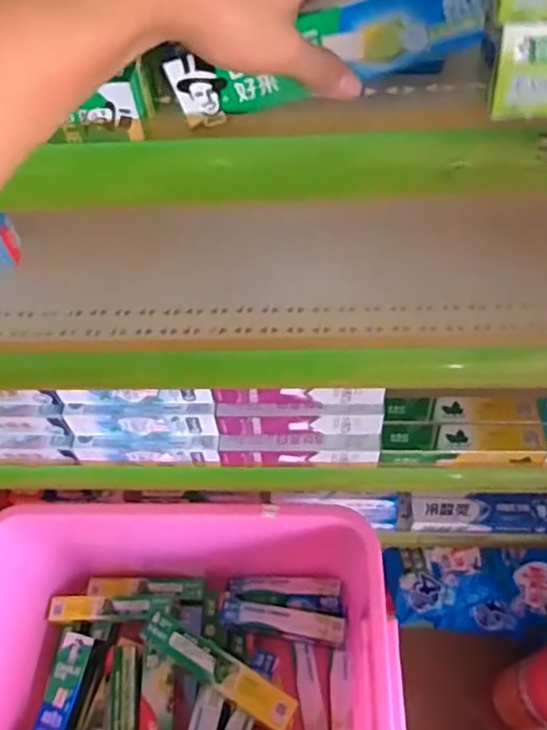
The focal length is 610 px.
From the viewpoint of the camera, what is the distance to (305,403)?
730mm

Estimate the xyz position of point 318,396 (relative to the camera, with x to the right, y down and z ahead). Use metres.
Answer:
(0.053, 0.036, 0.725)

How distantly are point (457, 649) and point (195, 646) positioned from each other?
0.702 m

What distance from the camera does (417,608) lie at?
1237mm

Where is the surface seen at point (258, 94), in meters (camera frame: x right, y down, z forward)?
(-0.009, -0.159, 0.350)

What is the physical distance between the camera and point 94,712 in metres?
0.918

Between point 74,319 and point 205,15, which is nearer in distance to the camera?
point 205,15

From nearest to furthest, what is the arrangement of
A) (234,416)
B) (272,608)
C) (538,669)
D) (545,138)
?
1. (545,138)
2. (234,416)
3. (272,608)
4. (538,669)

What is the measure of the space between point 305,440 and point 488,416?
23.4cm

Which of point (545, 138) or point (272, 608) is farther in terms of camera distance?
point (272, 608)

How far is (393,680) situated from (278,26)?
2.210 feet

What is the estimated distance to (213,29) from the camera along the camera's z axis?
27.9 centimetres

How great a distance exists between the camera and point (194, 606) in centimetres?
99.2

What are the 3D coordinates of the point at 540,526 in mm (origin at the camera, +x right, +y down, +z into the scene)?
(420, 253, 978)

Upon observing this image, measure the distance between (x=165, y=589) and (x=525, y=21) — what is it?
0.964 metres

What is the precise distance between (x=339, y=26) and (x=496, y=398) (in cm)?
58.2

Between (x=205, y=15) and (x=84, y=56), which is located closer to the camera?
(x=84, y=56)

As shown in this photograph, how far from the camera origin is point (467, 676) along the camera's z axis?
4.267 feet

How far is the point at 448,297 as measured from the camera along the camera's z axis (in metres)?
0.597

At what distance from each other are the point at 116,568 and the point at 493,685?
798mm

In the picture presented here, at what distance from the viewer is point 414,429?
30.24 inches

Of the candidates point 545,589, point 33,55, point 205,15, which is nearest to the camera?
point 33,55

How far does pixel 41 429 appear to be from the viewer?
0.778m
